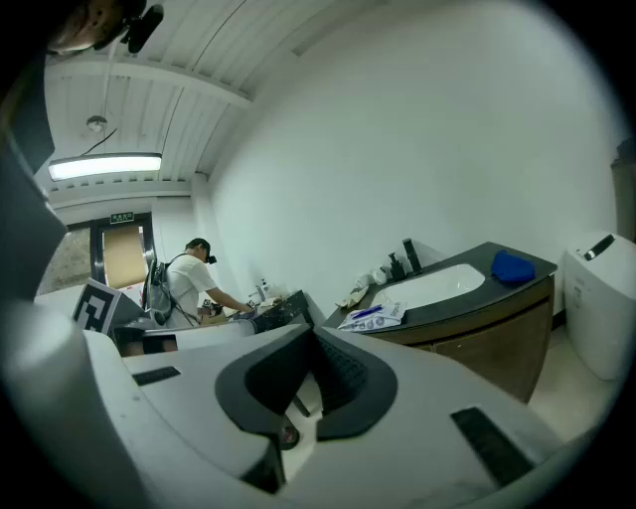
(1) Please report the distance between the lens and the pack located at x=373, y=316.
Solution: About 41.7 centimetres.
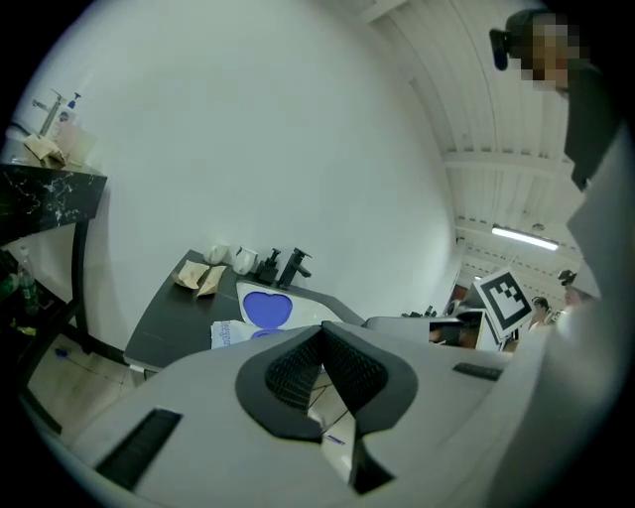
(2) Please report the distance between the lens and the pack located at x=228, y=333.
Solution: About 19.7 centimetres.
